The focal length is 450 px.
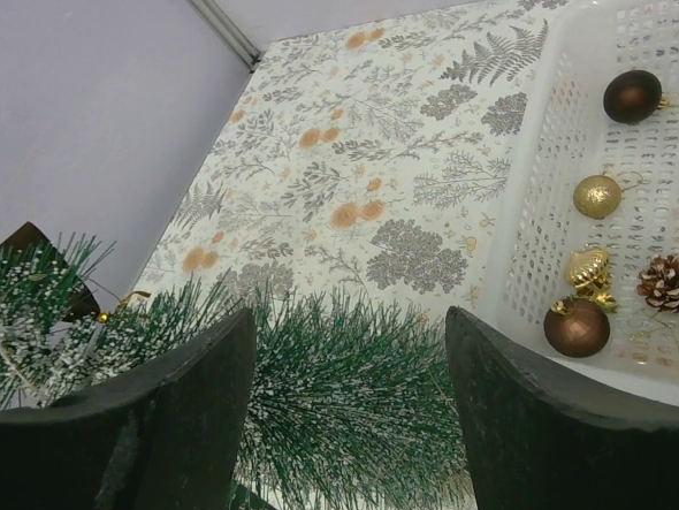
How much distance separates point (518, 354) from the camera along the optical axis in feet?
0.329

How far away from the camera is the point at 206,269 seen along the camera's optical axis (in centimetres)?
69.1

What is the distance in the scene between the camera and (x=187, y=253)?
73.7 cm

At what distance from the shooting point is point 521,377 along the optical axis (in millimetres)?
86

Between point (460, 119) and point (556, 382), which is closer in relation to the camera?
point (556, 382)

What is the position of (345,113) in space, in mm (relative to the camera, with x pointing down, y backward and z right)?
(-214, -685, 10)

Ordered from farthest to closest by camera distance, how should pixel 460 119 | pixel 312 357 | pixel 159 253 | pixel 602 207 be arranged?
pixel 159 253, pixel 460 119, pixel 602 207, pixel 312 357

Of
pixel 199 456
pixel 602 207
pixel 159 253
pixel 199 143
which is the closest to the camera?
pixel 199 456

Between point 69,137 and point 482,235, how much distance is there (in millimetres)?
674

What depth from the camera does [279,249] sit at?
62.6 cm

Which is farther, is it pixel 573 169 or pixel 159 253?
pixel 159 253

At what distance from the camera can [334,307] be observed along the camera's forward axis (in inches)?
20.72

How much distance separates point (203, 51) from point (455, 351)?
36.39 inches

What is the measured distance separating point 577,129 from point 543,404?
0.426 m

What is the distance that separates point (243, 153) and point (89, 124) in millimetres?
258

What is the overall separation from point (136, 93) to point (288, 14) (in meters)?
0.310

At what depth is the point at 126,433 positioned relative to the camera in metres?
0.067

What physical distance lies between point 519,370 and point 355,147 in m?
0.575

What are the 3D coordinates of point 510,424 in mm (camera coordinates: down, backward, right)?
(34, -88, 34)

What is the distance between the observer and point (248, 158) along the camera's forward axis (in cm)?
77.1

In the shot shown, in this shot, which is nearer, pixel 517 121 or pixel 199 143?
pixel 517 121

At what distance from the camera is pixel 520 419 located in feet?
0.271

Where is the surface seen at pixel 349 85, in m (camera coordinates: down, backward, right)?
(-0.266, -0.713, 0.016)
